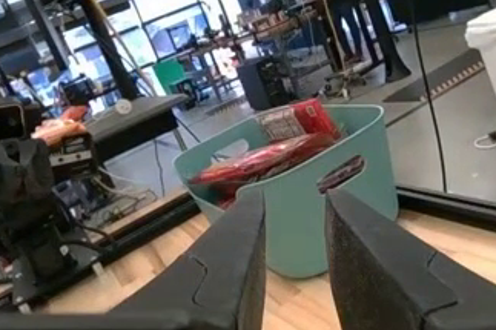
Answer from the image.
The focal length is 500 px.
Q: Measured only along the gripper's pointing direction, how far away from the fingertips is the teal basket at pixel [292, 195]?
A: 314 millimeters
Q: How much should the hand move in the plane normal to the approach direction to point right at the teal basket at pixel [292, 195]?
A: right by 24 millimeters / down by 171 millimeters
